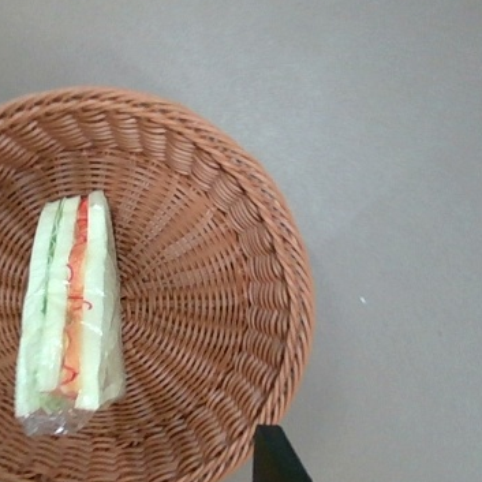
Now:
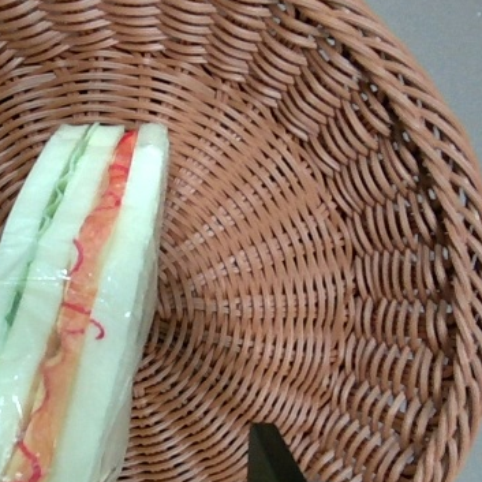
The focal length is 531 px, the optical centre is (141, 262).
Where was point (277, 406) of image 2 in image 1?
[213, 335]
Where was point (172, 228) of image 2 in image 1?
[122, 244]
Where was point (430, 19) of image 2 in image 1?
[246, 82]
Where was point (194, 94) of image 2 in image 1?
[115, 163]
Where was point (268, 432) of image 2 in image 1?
on the gripper
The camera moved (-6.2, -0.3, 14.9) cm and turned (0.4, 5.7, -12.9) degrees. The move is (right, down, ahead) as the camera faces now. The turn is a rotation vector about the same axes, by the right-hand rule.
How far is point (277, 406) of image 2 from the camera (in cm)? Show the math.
Same point in image 1: (213, 335)
Lens distortion: small
Without the rotation = (213, 335) rotated by (-0.4, -5.7, 12.9) degrees = (142, 346)
Parallax in x = 142 - 277 = -135 px
Pixels from centre = 142 - 141 = 1 px
Depth = (focal length * move right - pixels from centre * move ahead) / parallax = (531 * (-6.2) - 1 * 14.9) / (-135) = (-3292.2 - 14.9) / (-135) = -3307.1 / (-135) = 24.5 cm
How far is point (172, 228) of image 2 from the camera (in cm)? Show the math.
Same point in image 1: (122, 244)
Lens distortion: small
Without the rotation = (122, 244) rotated by (-0.4, -5.7, 12.9) degrees = (73, 238)
Parallax in x = 73 - 172 = -99 px
Pixels from centre = 73 - 141 = -68 px
Depth = (focal length * move right - pixels from centre * move ahead) / parallax = (531 * (-6.2) - (-68) * 14.9) / (-99) = (-3292.2 - (-1013.2)) / (-99) = -2279 / (-99) = 23.0 cm
